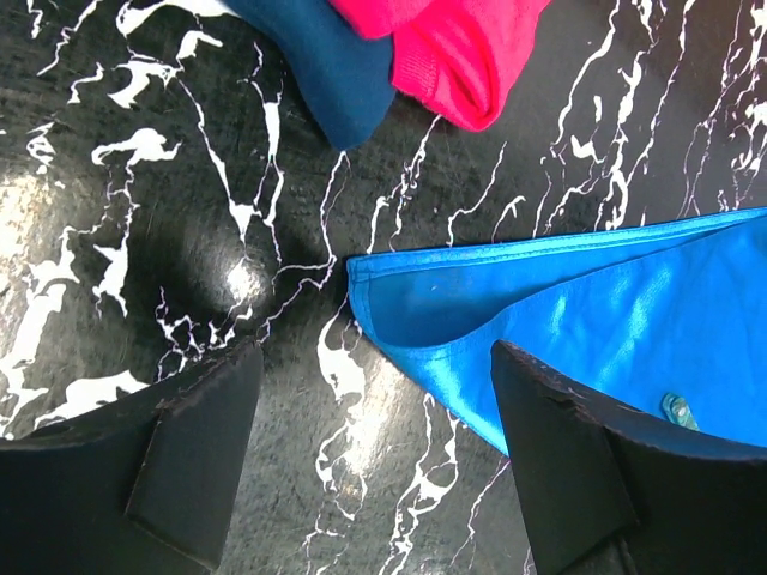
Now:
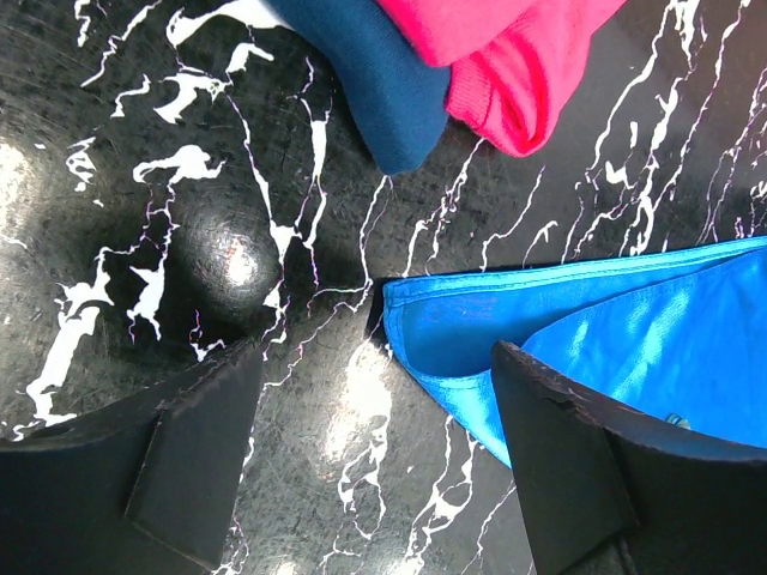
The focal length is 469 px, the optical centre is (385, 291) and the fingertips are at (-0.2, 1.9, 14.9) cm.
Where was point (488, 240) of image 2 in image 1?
[453, 215]
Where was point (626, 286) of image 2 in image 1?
[604, 261]
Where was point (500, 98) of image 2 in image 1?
[447, 72]
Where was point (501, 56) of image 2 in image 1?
[443, 30]
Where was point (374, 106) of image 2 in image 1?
[316, 81]
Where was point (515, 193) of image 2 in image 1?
[477, 169]
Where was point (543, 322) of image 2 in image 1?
[516, 297]
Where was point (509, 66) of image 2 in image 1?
[452, 39]
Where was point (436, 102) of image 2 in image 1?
[380, 76]
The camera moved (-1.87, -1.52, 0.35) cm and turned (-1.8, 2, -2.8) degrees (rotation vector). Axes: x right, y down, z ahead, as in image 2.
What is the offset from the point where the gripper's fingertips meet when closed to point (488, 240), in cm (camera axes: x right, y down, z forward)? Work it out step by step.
Same point in image 1: (453, 215)
Lens distortion: small
With the camera's turn undone = (453, 215) rotated by (1.8, -2, 2.8) degrees = (441, 203)
Parallax in x = 441 − 488 = -47 px
Pixels from centre = 441 − 385 = 56 px
Depth = (focal length × move right − pixels from centre × move ahead) ÷ parallax = (469 × (-1.87) − 56 × 0.35) ÷ (-47) = (-877.03 − 19.6) ÷ (-47) = -896.63 ÷ (-47) = 19.1 cm
Right of the camera = (x − centre x) × depth ÷ focal length = (488 − 385) × 19.1 ÷ 469 = 4.2 cm
Down from the camera = (y − centre y) × depth ÷ focal length = (240 − 291) × 19.1 ÷ 469 = -2.1 cm
From the fingertips = (right, down, depth) − fingertips = (4.2, -2.1, 19.1) − (-0.2, 1.9, 14.9) = (4.4, -4.0, 4.2) cm
Between the fingers? no
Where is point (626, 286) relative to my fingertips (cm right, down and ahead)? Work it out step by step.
Same point in image 1: (604, 261)
Lens distortion: small
With the camera's turn undone = (604, 261) rotated by (1.8, -2, 2.8) degrees = (586, 257)
Parallax in x = 586 − 626 = -40 px
Pixels from centre = 586 − 385 = 201 px
Depth = (focal length × move right − pixels from centre × move ahead) ÷ parallax = (469 × (-1.87) − 201 × 0.35) ÷ (-40) = (-877.03 − 70.35) ÷ (-40) = -947.38 ÷ (-40) = 23.7 cm
Right of the camera = (x − centre x) × depth ÷ focal length = (626 − 385) × 23.7 ÷ 469 = 12.2 cm
Down from the camera = (y − centre y) × depth ÷ focal length = (286 − 291) × 23.7 ÷ 469 = -0.3 cm
From the fingertips = (right, down, depth) − fingertips = (12.2, -0.3, 23.7) − (-0.2, 1.9, 14.9) = (12.4, -2.2, 8.8) cm
Between the fingers? no
